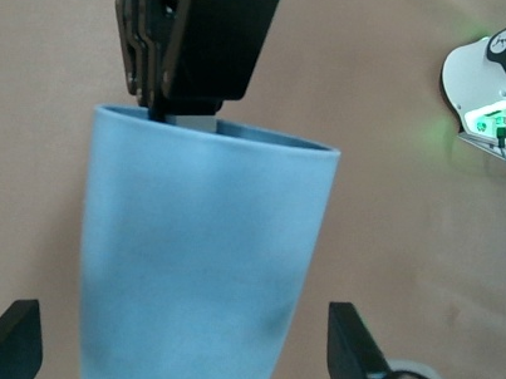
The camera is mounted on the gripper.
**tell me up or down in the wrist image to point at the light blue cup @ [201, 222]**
up

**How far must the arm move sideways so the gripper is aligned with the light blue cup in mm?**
7 millimeters to the right

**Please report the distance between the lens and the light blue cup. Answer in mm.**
around 138 millimeters

